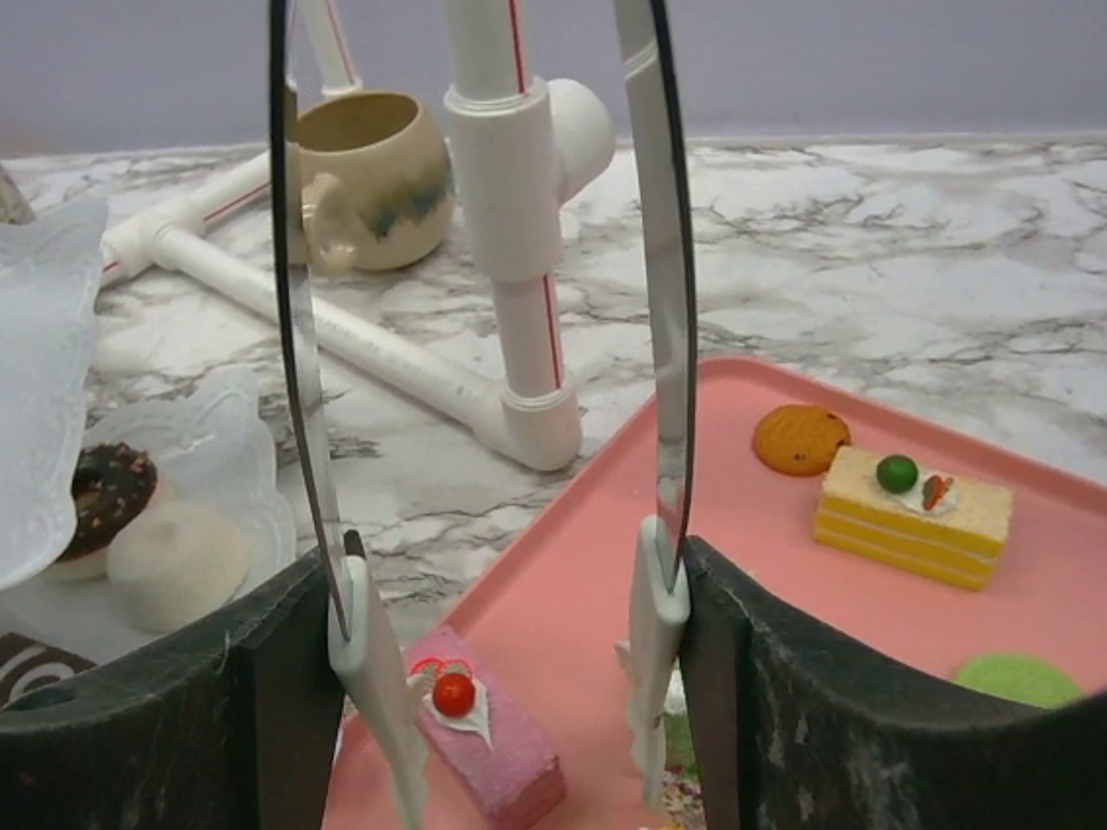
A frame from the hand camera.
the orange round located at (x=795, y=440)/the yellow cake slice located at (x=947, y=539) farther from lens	orange round
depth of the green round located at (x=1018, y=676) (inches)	10
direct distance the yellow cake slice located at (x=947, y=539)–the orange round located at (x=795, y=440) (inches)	3
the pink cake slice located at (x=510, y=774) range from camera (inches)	9
